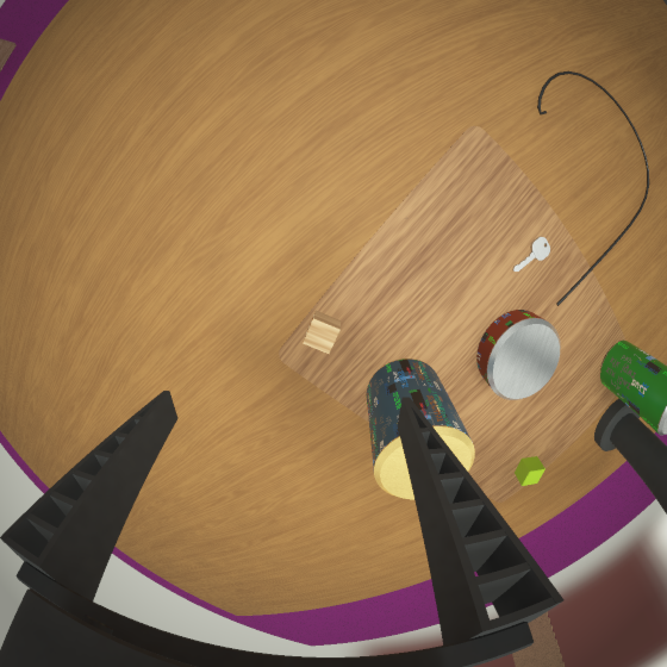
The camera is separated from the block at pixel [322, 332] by 25 cm.
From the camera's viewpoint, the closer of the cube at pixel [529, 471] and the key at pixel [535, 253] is the key.
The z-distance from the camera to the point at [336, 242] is 25 cm.
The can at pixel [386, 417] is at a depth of 21 cm.
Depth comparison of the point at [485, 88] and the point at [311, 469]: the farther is the point at [311, 469].
